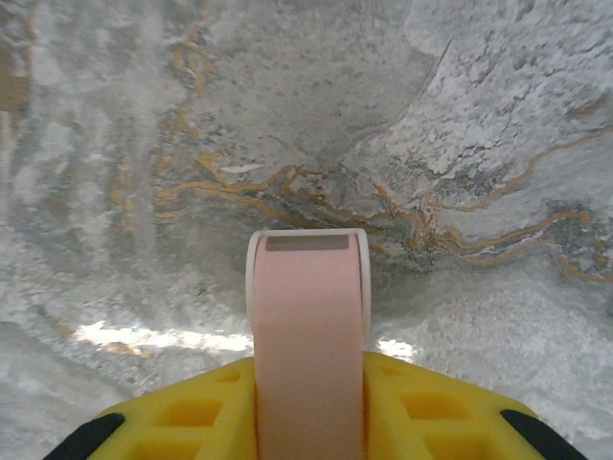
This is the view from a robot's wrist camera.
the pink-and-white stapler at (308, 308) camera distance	8 centimeters.
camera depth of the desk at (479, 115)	9 centimeters.
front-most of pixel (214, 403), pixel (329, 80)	Pixel (214, 403).
